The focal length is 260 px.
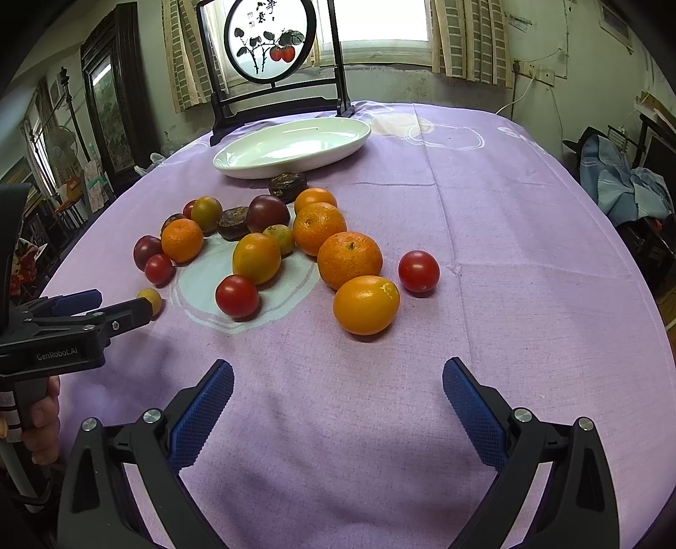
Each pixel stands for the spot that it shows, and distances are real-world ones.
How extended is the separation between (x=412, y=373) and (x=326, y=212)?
133 millimetres

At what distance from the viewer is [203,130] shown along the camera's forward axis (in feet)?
3.89

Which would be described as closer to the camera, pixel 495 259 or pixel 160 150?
pixel 495 259

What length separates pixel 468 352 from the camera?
0.467 feet

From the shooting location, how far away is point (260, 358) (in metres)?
0.16

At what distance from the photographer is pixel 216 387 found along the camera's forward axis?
91mm

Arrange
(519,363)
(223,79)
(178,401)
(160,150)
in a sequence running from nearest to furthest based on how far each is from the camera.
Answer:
1. (178,401)
2. (519,363)
3. (223,79)
4. (160,150)

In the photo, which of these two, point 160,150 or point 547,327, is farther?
point 160,150

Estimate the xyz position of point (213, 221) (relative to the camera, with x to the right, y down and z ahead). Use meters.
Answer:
(-0.136, -0.071, 0.252)

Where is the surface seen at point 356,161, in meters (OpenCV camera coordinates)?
(0.024, -0.177, 0.336)

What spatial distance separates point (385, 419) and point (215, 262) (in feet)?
0.65

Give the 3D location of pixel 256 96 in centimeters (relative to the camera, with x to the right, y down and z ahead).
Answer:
(-21.0, -48.7, 50.5)

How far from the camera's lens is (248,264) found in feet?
0.59

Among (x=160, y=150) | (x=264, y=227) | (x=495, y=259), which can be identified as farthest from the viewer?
(x=160, y=150)

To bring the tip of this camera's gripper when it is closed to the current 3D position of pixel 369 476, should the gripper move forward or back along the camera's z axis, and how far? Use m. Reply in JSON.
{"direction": "back", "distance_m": 0.024}

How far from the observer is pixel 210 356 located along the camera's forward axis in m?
0.16

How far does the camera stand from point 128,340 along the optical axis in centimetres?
17.4

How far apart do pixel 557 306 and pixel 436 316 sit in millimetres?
105

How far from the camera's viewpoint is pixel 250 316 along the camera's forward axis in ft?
0.59

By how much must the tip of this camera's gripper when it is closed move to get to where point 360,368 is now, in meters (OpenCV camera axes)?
(0.011, 0.011, 0.017)

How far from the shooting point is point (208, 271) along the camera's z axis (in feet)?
0.71

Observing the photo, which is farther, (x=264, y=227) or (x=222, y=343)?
(x=264, y=227)

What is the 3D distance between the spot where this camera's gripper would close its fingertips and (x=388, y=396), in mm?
35

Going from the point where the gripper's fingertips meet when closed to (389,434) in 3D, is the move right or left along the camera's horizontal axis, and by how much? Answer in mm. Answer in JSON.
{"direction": "right", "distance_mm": 25}

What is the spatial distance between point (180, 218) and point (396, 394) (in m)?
0.28

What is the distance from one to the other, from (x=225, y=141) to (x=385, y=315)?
639 millimetres

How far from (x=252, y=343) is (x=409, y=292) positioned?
0.372 feet
